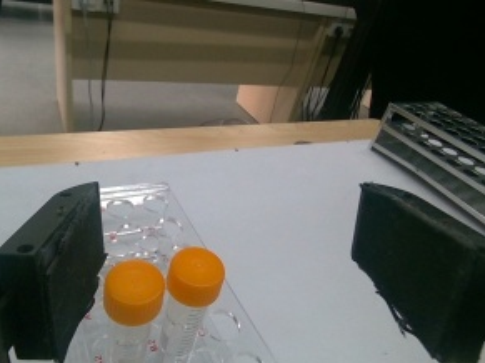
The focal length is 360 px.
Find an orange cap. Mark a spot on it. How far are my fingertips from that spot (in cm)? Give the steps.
Where the fingertips would meet: pixel (223, 206), depth ≈ 11.2 cm
Orange cap: pixel (134, 287), depth ≈ 12.2 cm
Forward = object depth - fingertip depth = 12.2 - 11.2 = 1.0 cm
Right of the fingertips ≈ -2.9 cm
Down from the fingertips ≈ 2.8 cm
Straight-line distance = √(forward² + right² + down²) = √(1.0² + (-2.9)² + 2.8²) = 4.2 cm
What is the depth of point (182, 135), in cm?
51.4
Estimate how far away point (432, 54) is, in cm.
115.3
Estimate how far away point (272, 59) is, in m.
1.661
